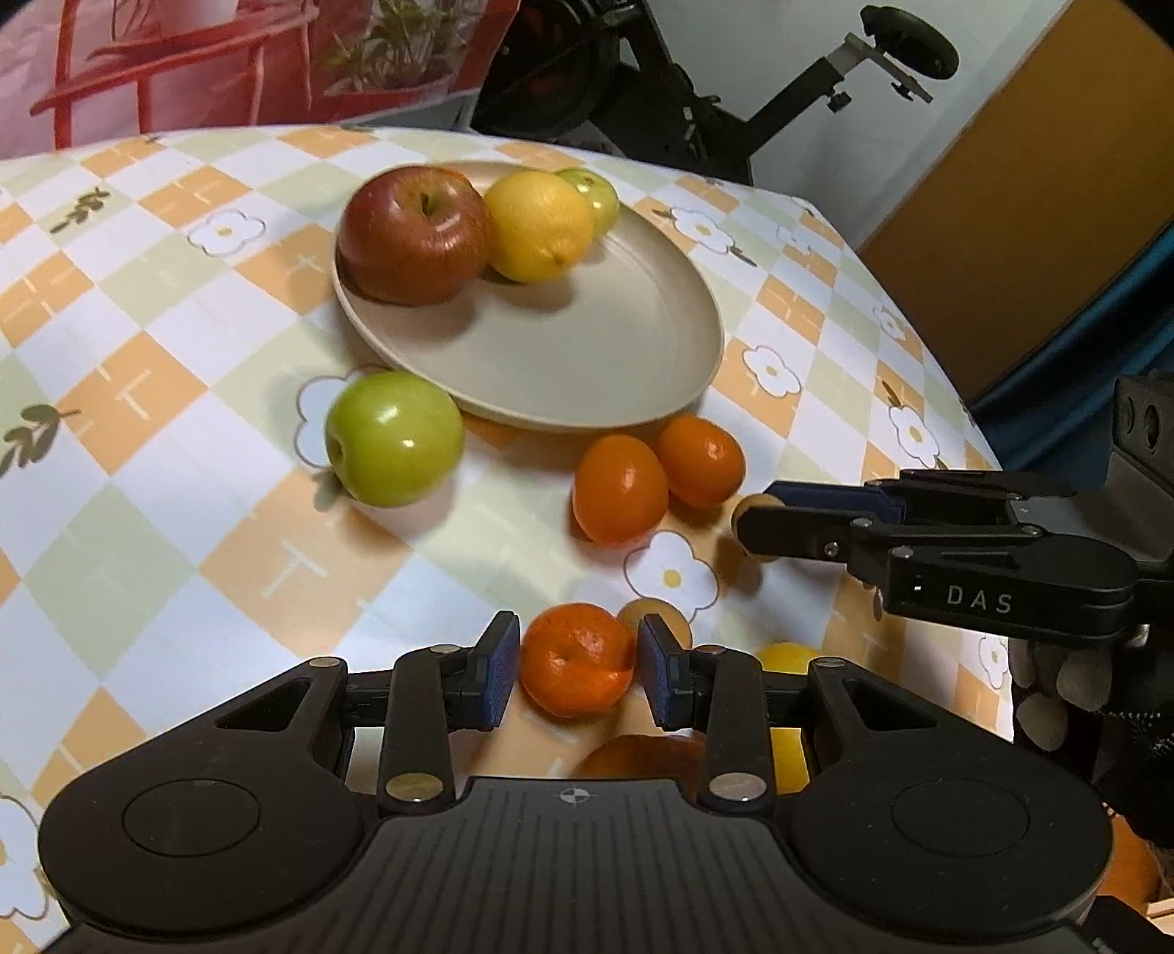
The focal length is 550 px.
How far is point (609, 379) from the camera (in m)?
0.253
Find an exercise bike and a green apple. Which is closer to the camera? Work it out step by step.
Exercise bike: pixel (556, 78), depth ~ 99.3 cm
Green apple: pixel (393, 428), depth ~ 16.1 cm
Depths: 16.1 < 99.3
Answer: green apple
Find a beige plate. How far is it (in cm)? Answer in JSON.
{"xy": [617, 343], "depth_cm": 26.8}
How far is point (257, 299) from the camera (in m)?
0.210
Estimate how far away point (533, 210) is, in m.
0.221
